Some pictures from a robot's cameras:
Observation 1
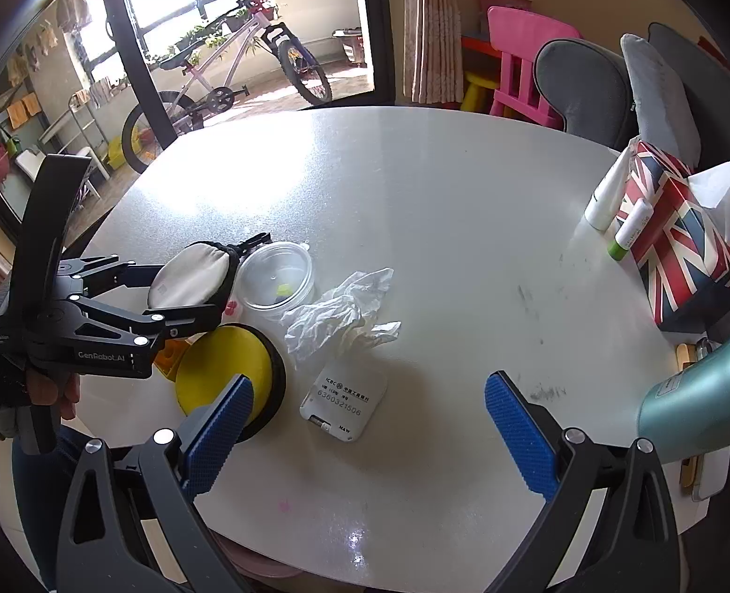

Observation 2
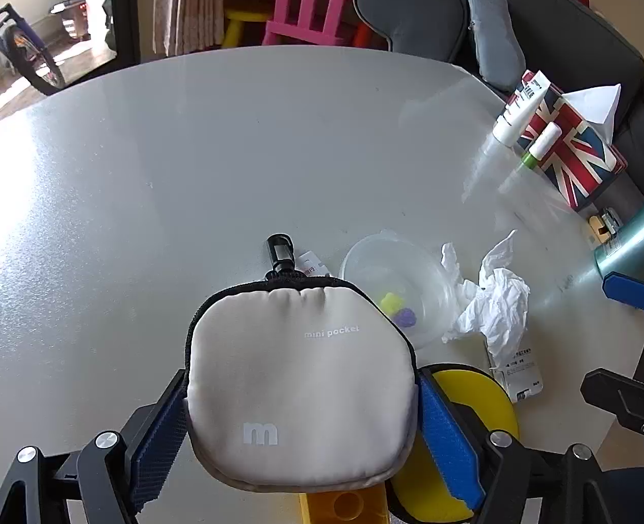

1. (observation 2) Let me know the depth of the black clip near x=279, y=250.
16.0 centimetres
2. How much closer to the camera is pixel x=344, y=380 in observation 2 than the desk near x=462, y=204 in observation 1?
14.6 centimetres
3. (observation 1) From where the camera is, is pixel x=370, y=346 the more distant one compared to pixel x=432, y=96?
no
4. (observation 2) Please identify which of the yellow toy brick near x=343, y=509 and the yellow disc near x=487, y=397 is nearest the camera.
the yellow toy brick
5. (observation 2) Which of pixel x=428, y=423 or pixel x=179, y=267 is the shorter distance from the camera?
pixel x=428, y=423
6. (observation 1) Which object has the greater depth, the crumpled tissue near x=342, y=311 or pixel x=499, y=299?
pixel x=499, y=299
